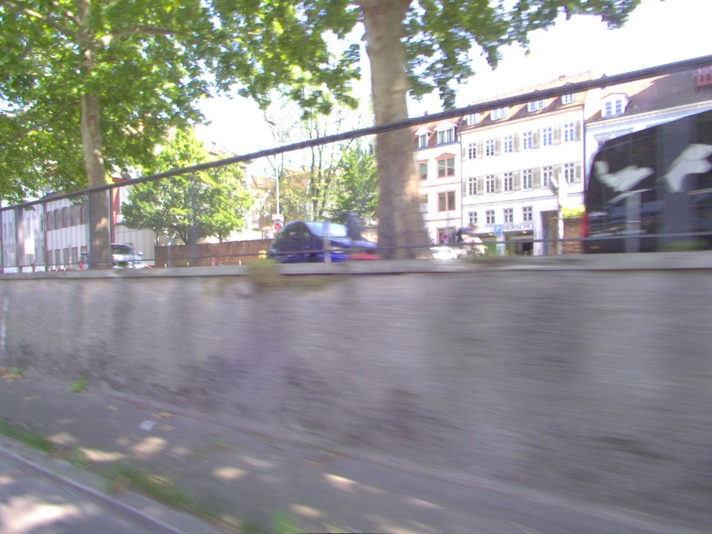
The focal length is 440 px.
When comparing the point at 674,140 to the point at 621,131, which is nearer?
the point at 674,140

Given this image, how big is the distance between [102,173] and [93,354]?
8.41 m

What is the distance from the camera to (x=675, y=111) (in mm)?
2413

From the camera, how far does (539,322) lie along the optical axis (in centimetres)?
264

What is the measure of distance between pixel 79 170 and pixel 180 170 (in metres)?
22.1

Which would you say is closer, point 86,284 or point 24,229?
point 86,284

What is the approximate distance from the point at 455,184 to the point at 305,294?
44.0 meters

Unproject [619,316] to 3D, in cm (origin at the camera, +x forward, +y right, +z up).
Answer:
(244, 144, -26)

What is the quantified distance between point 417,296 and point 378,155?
42.7 inches

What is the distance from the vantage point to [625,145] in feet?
8.40

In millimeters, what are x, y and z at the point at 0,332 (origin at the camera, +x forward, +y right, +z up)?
(6479, -5432, -957)

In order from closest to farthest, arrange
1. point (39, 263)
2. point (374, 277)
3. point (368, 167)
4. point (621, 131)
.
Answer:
point (621, 131) < point (374, 277) < point (368, 167) < point (39, 263)

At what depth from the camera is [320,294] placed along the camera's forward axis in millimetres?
3478

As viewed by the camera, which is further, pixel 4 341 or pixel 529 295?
pixel 4 341

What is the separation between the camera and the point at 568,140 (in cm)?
266

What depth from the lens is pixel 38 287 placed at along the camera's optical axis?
19.3 ft

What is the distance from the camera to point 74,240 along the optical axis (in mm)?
5658

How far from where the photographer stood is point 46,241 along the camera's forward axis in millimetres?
6049

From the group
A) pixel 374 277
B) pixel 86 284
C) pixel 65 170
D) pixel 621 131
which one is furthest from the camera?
pixel 65 170

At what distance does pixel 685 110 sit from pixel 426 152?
1.45 metres

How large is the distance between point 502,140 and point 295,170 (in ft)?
5.57

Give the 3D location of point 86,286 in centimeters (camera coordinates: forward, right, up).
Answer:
(523, -329, -23)

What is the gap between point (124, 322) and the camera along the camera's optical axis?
4800 mm
